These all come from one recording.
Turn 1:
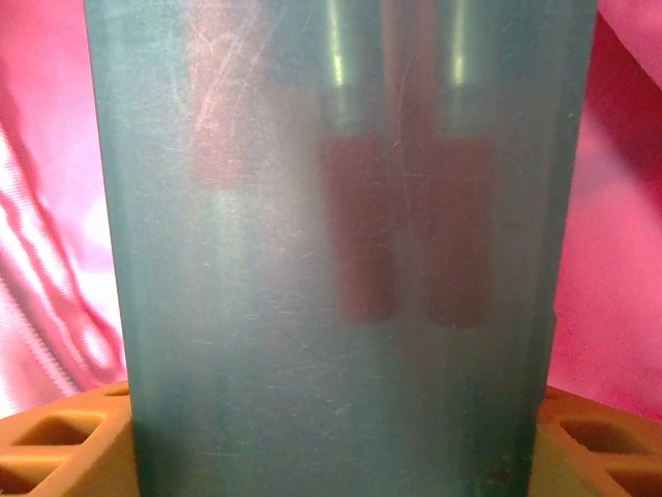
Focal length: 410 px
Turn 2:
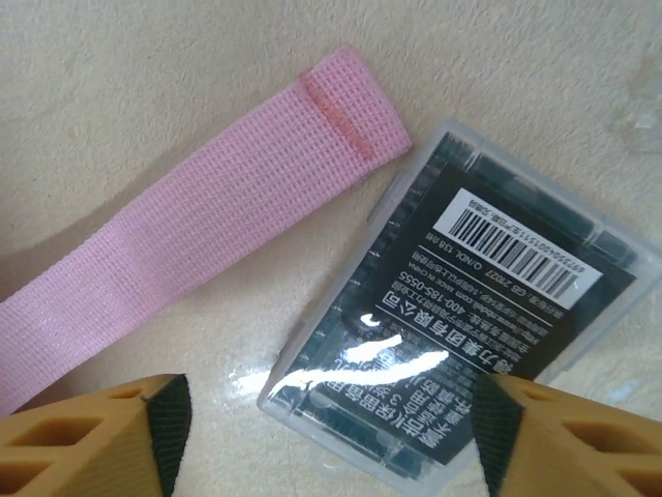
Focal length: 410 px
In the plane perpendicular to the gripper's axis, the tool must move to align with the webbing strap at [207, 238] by 3.2cm to the left and 2.7cm up.
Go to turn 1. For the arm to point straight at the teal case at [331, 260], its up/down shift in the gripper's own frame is 4.4cm up.
